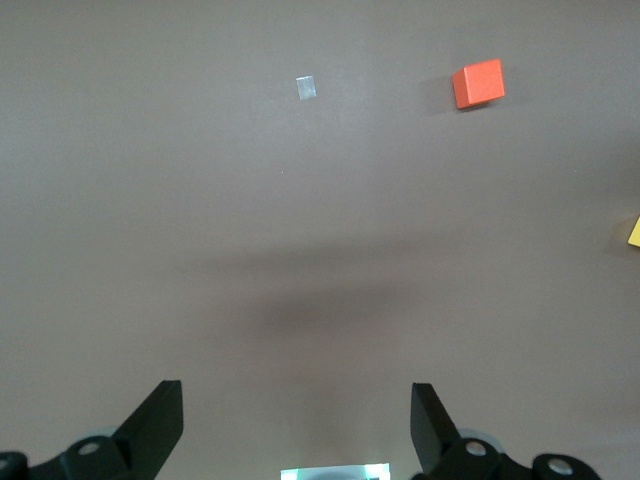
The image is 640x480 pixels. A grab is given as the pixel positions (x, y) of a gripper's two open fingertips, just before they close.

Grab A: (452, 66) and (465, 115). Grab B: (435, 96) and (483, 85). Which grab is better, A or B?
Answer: A

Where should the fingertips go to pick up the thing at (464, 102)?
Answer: [[466, 57], [482, 115]]

